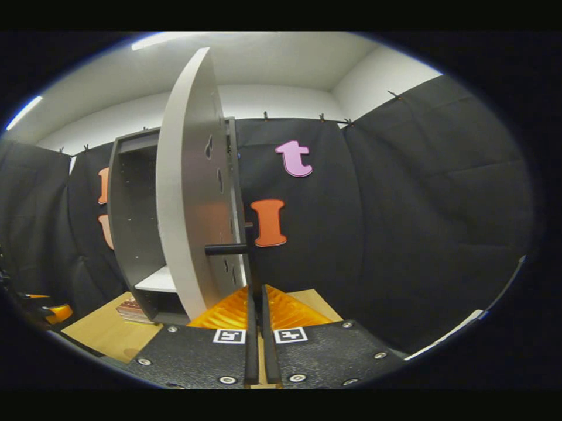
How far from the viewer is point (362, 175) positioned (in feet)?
3.595

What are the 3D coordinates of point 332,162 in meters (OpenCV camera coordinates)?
(0.349, -0.356, 1.088)

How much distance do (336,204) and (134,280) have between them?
112.8 centimetres

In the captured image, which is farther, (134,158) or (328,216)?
(328,216)

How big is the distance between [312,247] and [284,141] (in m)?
0.769

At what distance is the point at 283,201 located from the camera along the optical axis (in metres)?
1.022

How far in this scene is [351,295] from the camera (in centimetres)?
109.0

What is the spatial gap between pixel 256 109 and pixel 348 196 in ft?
3.276

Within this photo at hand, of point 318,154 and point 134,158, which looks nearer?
point 134,158

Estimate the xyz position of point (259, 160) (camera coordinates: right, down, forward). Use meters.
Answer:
(-0.121, -0.341, 1.017)

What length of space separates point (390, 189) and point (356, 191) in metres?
0.254

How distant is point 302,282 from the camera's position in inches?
40.29

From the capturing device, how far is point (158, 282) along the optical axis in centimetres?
47.6

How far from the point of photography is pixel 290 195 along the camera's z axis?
1031 mm

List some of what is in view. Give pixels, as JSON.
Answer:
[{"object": "door handle", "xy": [243, 251]}]

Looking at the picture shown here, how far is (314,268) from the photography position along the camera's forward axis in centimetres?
103.7

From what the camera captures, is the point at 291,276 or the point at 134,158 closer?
the point at 134,158

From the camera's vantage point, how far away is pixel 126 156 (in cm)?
41.5
